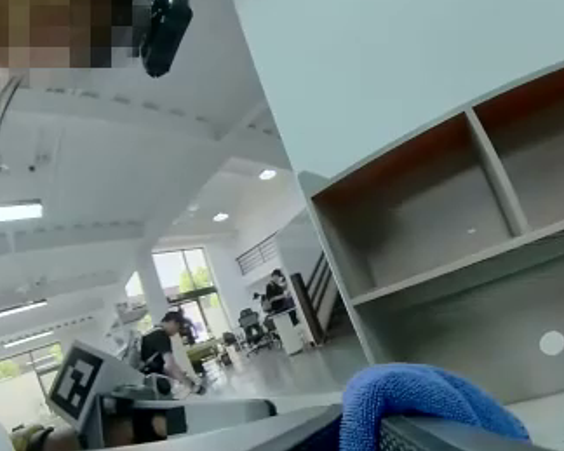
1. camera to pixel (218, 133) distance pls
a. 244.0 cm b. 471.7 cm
a.
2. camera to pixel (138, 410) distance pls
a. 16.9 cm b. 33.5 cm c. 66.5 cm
a.
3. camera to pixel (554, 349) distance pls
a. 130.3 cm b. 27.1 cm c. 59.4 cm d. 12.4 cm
b.
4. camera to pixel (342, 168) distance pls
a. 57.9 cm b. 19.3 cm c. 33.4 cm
a.
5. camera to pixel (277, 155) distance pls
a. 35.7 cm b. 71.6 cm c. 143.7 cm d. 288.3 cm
d.
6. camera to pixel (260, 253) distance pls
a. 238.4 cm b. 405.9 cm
b.
